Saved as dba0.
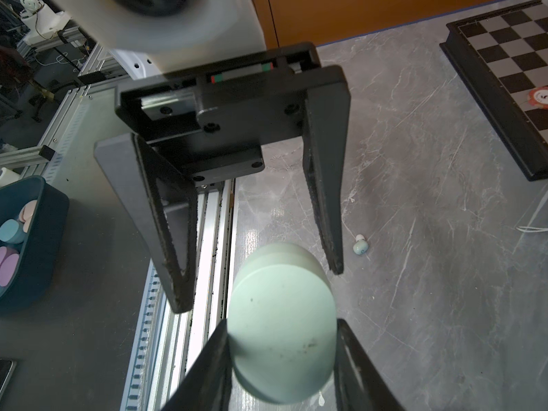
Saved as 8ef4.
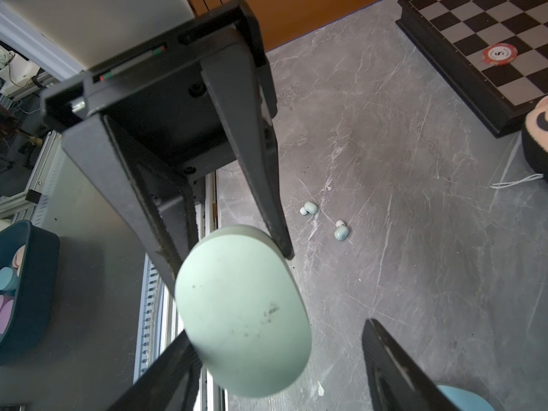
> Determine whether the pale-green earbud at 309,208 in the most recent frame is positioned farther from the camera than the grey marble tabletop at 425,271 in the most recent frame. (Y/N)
Y
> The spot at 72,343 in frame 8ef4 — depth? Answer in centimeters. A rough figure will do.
Looks like 42 centimetres.
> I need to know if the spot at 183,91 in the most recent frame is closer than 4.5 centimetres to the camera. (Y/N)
N
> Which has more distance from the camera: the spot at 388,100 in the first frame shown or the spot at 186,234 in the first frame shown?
The spot at 388,100 in the first frame shown is the more distant one.
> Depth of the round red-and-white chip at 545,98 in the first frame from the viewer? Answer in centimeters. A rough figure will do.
Close to 31 centimetres.
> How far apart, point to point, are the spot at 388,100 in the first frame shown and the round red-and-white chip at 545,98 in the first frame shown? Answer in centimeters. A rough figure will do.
Roughly 21 centimetres in a straight line.
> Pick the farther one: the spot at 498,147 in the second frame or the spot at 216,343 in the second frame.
I think the spot at 498,147 in the second frame.
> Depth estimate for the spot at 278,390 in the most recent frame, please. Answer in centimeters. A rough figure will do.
The camera is 9 centimetres from the spot at 278,390 in the most recent frame.
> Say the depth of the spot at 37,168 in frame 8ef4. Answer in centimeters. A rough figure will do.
I'd estimate 70 centimetres.
